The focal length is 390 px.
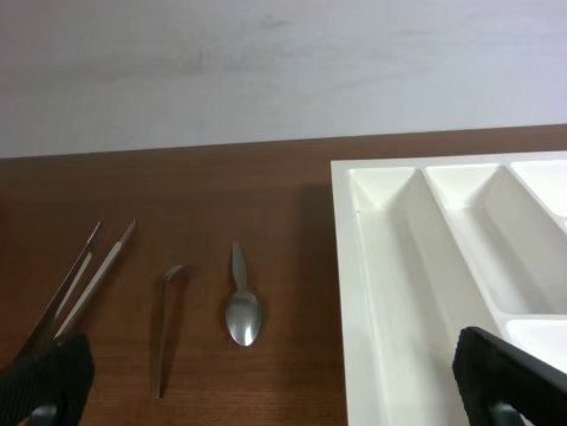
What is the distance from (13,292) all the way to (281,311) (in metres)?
0.26

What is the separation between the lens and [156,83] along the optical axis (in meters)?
0.56

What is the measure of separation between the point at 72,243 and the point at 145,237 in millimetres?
83

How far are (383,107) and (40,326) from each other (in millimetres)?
500

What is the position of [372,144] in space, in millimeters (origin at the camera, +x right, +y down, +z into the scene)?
(129, -99, 560)

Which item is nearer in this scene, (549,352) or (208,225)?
(549,352)

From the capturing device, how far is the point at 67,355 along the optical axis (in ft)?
0.28

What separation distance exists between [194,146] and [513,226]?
17.87 inches

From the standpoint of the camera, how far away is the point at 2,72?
0.56m

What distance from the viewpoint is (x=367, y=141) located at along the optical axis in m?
0.57

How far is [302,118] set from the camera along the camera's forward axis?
0.58 metres

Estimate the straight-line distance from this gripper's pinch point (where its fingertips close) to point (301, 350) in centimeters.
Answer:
19.6

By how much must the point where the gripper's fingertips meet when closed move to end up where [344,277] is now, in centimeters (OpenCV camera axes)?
(4.6, 1.2, 18.0)

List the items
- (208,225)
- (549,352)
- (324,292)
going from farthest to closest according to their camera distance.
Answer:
1. (208,225)
2. (324,292)
3. (549,352)

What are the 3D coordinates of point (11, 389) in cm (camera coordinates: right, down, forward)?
(-4.8, 3.1, 6.6)

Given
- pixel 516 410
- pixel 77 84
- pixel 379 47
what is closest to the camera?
pixel 516 410

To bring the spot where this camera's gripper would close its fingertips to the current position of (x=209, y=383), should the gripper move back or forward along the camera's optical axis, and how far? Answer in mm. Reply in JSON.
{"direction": "forward", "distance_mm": 166}

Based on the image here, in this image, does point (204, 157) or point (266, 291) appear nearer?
point (266, 291)

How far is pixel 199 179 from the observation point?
0.52 m

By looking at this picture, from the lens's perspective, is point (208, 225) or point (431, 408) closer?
point (431, 408)

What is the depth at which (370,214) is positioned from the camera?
0.42 metres

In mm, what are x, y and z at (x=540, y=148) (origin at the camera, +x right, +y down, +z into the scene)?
(339, -85, 508)

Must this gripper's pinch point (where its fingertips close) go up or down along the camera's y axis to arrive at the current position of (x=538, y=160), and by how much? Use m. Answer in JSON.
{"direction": "up", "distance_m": 0.087}

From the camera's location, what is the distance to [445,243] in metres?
0.32

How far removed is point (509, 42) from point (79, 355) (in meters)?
0.61

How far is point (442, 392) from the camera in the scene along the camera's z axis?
244 millimetres

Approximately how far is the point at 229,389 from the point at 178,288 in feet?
0.38
